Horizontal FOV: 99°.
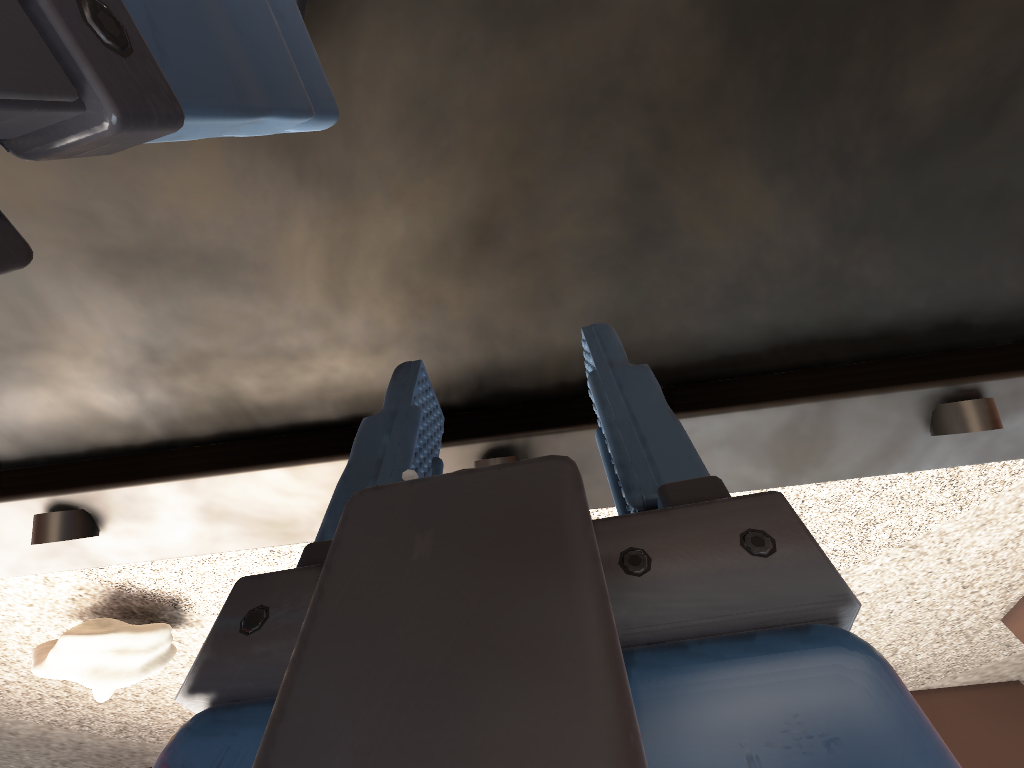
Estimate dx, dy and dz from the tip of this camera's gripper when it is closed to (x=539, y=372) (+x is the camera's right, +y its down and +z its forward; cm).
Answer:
(1.5, -0.3, 5.7)

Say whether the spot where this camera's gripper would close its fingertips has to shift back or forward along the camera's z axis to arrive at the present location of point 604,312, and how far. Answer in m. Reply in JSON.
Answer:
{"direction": "forward", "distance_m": 0.040}

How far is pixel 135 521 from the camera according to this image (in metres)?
0.23

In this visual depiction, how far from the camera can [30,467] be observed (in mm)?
232

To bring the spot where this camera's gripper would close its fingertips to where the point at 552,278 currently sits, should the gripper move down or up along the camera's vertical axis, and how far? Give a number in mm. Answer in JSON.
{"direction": "up", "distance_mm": 42}

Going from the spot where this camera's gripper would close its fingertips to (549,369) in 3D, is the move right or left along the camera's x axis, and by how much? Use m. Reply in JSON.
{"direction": "right", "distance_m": 0.020}

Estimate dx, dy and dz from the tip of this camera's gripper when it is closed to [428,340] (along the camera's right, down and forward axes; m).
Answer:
(-0.038, -0.017, 0.044)

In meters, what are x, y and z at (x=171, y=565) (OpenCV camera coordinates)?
(-1.154, 0.615, 1.478)

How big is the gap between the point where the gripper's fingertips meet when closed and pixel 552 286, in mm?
55

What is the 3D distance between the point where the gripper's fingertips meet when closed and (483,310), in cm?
4.9

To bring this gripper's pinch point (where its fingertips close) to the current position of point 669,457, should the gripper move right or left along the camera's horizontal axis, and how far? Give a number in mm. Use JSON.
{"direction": "right", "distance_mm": 34}

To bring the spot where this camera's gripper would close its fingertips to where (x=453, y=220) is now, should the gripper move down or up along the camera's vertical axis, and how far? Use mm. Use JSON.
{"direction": "up", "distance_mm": 62}

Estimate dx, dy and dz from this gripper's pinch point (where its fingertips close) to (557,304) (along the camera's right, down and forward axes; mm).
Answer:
(22, -32, 37)

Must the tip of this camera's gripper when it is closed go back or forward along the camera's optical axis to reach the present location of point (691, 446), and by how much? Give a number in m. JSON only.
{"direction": "back", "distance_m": 0.064}

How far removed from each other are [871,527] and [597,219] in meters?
1.91

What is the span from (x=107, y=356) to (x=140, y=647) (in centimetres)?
188.8

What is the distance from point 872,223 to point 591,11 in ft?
0.46

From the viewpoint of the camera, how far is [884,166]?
0.556ft

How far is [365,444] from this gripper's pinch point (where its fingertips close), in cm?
5.9

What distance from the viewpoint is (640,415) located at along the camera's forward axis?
0.342 feet
